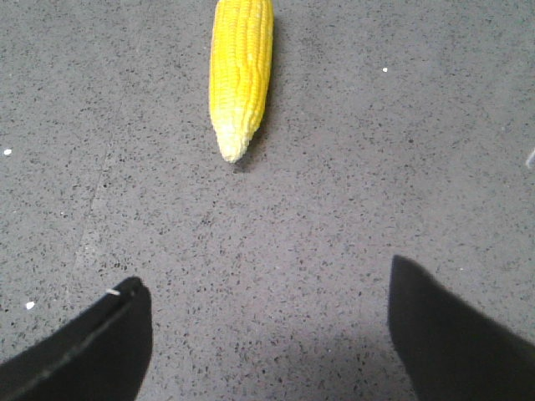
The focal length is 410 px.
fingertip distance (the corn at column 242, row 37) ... 259 mm.
